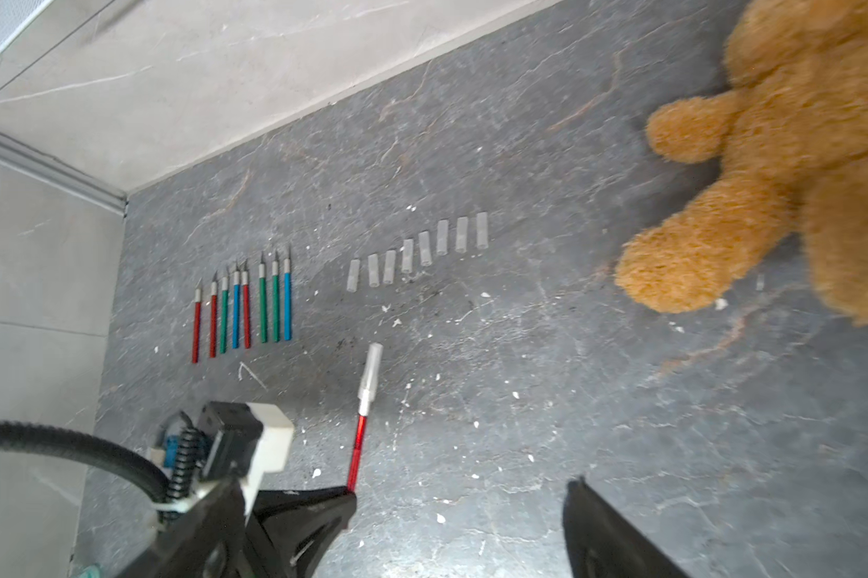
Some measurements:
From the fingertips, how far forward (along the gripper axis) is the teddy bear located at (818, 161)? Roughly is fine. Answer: Roughly 0.20 metres
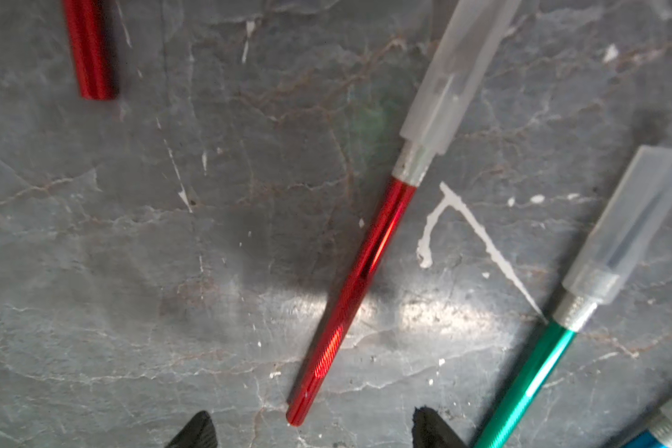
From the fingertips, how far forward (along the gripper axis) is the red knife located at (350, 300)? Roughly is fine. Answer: Roughly 0.02 metres
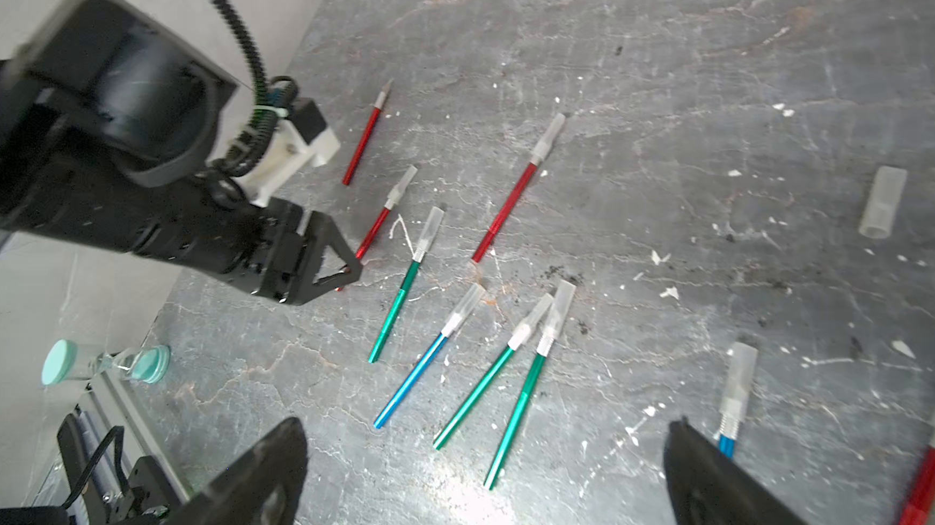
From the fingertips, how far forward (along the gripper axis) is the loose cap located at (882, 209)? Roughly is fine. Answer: Roughly 0.13 metres
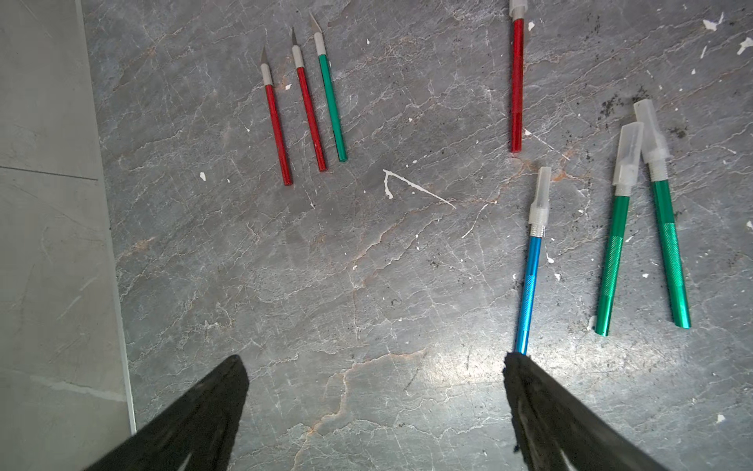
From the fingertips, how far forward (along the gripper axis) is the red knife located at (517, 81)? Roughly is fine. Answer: Roughly 0.17 metres
